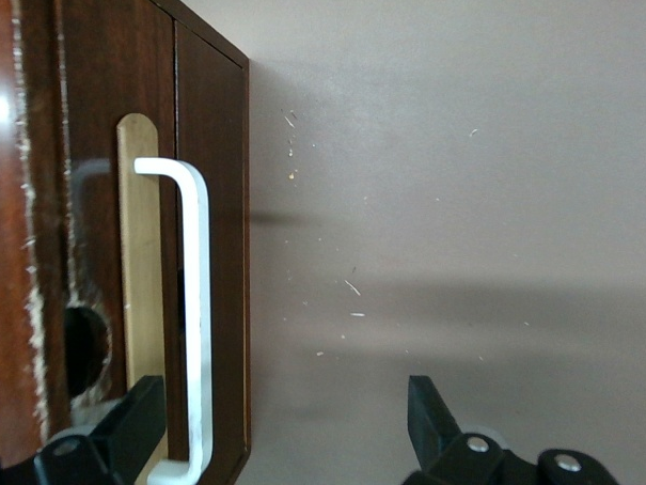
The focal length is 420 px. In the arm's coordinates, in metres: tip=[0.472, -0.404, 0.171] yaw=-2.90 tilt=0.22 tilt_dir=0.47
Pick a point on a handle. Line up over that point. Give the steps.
Handle: pixel (197, 399)
Spot straight below the gripper: (346, 280)
Error right in the picture ≈ -0.050 m
Error up in the picture ≈ -0.019 m
Picture right, in the arm's axes = (cos(yaw), sin(yaw)) = (cos(-2.90), sin(-2.90)) = (-0.971, -0.239)
Picture up, in the arm's axes = (-sin(yaw), cos(yaw)) = (0.239, -0.971)
Move = error right * picture right + error up * picture up = -0.050 * (-0.971, -0.239) + (-0.019) * (0.239, -0.971) = (0.044, 0.030) m
Goal = tip + move = (0.472, -0.404) + (0.044, 0.030) = (0.516, -0.374) m
Distance to move = sqrt(0.044^2 + 0.030^2) = 0.053 m
Lined up already (within 0.02 m)? 0.053 >= 0.02, so no
